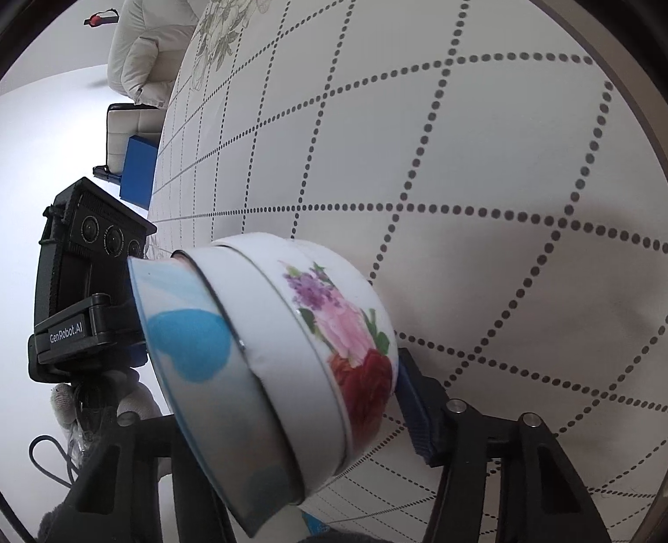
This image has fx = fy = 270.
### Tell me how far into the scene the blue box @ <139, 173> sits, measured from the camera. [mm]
~849 millimeters.

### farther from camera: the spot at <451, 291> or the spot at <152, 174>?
The spot at <152, 174>.

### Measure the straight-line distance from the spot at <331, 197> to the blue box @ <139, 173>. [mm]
~1143 millimeters.

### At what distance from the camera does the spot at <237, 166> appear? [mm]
~170 millimeters.

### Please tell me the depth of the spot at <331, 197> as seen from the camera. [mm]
~119 millimeters.

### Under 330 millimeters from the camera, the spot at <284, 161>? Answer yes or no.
Yes.

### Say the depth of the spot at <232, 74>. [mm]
~149 millimeters.

